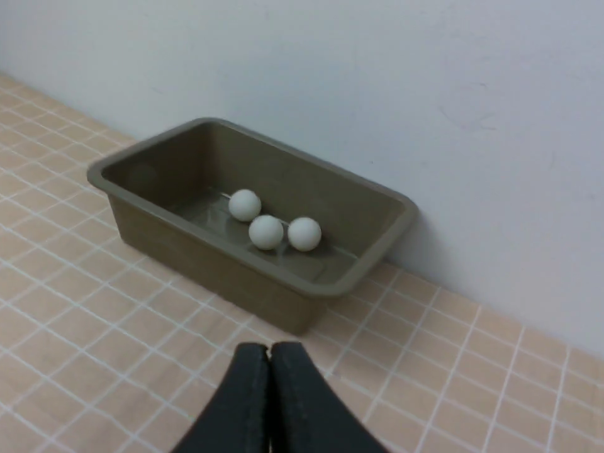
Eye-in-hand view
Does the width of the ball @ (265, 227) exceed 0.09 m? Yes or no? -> no
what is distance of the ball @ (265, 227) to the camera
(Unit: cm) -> 64.3 cm
